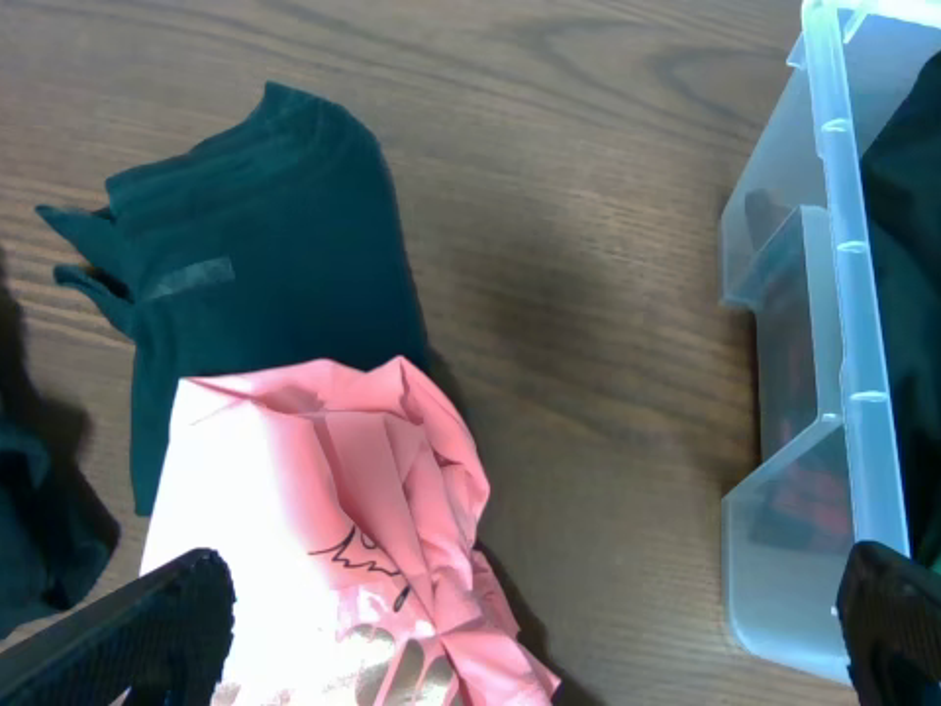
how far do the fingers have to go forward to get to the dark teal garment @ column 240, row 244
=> Around 8.1 in to go.
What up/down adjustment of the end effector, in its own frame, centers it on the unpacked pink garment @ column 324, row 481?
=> Go 2.4 in down.
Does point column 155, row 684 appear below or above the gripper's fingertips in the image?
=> In the image, point column 155, row 684 is below the gripper's fingertips.
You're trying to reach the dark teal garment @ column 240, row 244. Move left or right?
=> I'm going with left.
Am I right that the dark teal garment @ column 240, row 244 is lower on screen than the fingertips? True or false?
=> False.
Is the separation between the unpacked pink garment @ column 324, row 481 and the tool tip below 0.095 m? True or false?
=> false
